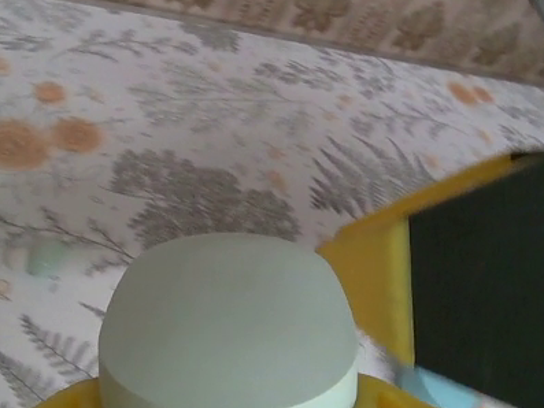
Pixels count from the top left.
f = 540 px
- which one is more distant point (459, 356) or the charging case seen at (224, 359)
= point (459, 356)
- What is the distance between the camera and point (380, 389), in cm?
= 8.3
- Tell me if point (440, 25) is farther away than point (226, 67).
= Yes
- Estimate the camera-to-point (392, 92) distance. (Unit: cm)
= 55.6
